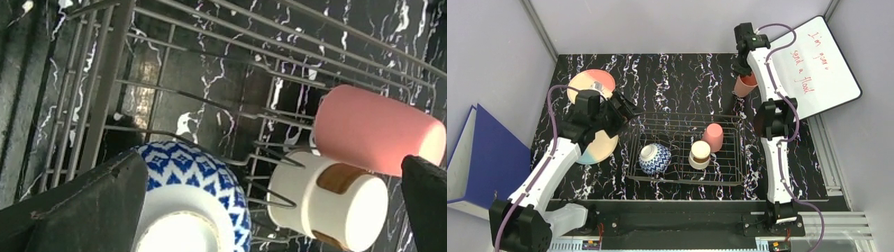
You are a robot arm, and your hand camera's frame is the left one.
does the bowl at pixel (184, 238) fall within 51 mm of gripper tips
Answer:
Nope.
